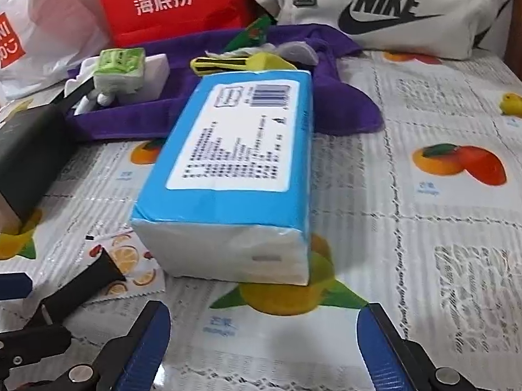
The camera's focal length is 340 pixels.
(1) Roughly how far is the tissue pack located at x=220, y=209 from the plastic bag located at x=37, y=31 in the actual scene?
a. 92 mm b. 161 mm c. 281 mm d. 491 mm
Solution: d.
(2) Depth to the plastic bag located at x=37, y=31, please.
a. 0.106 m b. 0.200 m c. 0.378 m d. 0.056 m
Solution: c.
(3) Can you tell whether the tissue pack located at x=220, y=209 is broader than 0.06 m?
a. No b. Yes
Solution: b.
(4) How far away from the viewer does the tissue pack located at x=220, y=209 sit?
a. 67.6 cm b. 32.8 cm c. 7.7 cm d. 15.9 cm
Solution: d.
